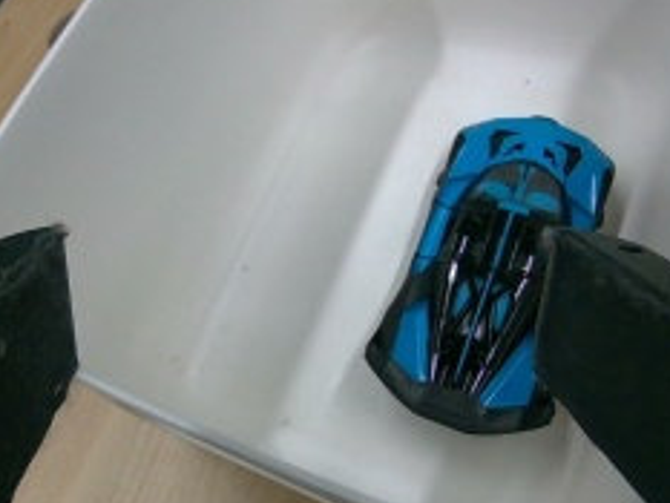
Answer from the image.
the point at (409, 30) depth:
0.359 meters.
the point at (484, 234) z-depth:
0.241 meters.
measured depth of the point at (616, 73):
0.321 meters.
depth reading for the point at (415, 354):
0.227 meters.
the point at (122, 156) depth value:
0.231 meters.
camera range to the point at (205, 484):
0.257 meters.
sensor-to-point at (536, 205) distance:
0.248 meters.
